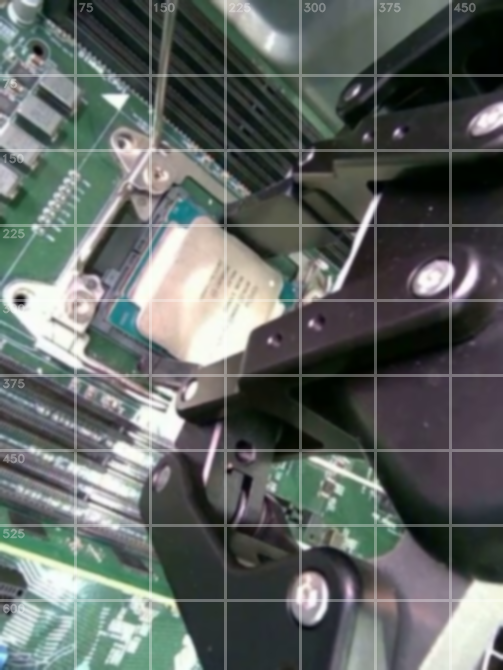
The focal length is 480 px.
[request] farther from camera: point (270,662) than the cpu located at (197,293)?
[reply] no
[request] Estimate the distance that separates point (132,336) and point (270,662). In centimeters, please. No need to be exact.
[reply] Straight line: 9 cm.
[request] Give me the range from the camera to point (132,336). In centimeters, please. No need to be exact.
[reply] 14 cm from the camera.
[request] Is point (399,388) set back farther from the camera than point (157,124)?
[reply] no
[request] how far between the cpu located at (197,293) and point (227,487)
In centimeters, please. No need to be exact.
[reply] Just about 6 cm.
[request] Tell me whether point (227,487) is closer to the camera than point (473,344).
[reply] no
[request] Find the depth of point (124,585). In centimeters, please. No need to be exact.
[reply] It's roughly 10 cm from the lens.
